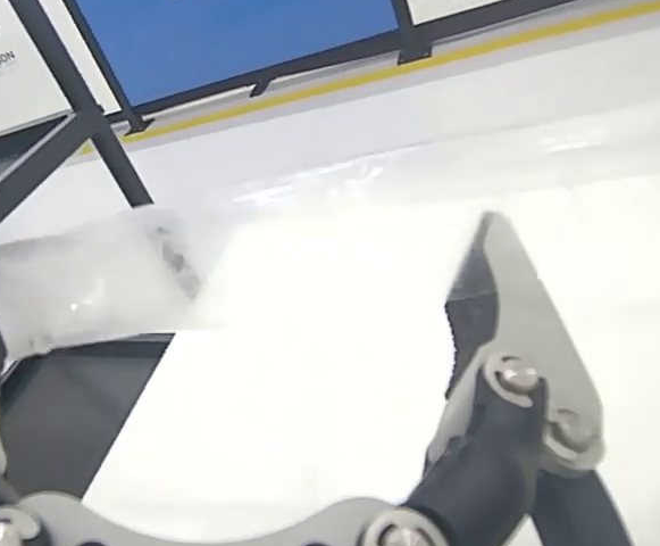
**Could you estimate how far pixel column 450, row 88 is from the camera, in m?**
Its depth is about 1.98 m.

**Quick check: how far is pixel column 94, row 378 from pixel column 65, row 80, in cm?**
My estimate is 44 cm.

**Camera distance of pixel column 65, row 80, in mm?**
The camera is 475 mm from pixel column 65, row 80.

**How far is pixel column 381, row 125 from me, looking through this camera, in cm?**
193 cm, roughly.

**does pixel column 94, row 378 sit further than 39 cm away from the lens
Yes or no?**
Yes.

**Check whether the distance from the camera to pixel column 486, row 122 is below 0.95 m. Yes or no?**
No.

